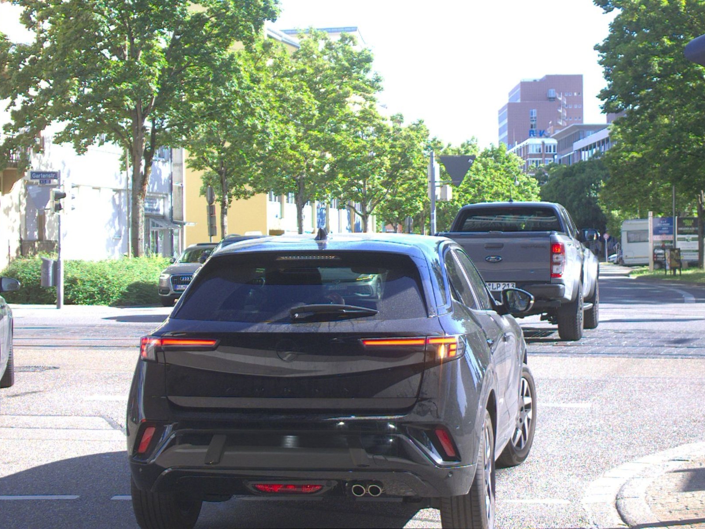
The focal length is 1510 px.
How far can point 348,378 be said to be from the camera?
22.3ft

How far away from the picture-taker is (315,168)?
58342 mm

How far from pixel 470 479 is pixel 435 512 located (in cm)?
22

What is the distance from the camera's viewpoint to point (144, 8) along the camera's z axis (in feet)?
141

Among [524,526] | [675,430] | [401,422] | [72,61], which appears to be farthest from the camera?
[72,61]

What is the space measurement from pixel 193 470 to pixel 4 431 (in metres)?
5.43

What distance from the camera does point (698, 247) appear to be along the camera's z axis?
77.8 m

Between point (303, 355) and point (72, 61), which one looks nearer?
point (303, 355)

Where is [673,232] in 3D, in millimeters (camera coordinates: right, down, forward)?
(16686, -1643, 78554)

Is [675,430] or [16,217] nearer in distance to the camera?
[675,430]

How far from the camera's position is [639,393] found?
13814mm

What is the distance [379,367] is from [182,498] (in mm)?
1105

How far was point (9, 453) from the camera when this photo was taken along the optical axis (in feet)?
35.5

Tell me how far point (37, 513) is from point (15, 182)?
45301 mm

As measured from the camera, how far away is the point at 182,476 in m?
6.87

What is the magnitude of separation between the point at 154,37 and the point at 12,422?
3101cm

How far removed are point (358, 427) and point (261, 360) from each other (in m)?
0.54

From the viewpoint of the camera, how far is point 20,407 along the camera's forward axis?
1322 centimetres

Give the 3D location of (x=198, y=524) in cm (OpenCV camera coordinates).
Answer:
(-73, 122, 713)

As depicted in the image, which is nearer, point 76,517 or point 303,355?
point 303,355

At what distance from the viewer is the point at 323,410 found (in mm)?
6737

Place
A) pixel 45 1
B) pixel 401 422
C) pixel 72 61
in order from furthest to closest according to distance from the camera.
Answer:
pixel 45 1, pixel 72 61, pixel 401 422

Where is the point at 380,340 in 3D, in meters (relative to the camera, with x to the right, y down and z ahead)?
(0.13, 0.34, 6.81)
